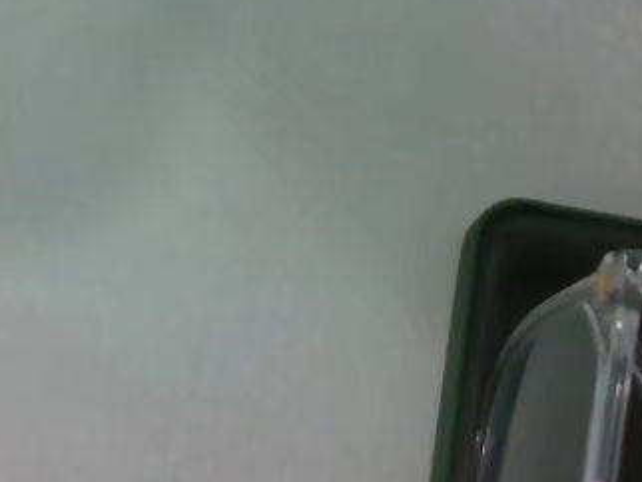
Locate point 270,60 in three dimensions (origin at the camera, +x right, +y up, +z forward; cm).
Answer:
(-1.1, 3.9, 25.7)

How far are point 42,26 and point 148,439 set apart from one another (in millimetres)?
90

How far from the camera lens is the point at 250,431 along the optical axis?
241 millimetres

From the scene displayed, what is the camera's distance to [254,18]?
25.8cm

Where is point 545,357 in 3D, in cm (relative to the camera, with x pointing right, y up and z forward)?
(4.3, -2.2, 24.0)

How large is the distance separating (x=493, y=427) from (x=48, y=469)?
3.39 inches

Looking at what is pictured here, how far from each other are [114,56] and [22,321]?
0.059 metres

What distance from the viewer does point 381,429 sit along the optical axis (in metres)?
0.243

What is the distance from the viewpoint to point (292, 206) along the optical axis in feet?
0.822

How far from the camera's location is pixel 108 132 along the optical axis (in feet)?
0.820

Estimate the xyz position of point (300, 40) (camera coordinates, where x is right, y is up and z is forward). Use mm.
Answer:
(-4, 43, 258)

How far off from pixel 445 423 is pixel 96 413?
0.068 m

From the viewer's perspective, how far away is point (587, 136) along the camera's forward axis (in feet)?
0.849

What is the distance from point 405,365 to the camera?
0.807ft

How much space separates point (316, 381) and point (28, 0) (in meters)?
0.101

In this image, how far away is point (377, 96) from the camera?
10.12 inches

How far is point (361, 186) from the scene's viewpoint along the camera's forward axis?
9.95 inches

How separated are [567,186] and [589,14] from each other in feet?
0.128
